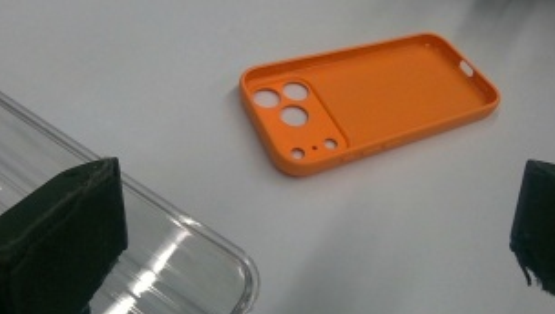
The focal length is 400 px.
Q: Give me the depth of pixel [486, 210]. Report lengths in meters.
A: Around 0.207 m
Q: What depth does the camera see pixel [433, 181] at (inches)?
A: Around 8.4 in
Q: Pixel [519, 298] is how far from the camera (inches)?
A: Around 7.1 in
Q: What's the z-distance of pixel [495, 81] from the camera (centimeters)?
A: Around 26.8 cm
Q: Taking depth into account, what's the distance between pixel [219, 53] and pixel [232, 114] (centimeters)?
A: Around 5.4 cm
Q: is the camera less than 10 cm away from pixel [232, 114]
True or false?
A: False
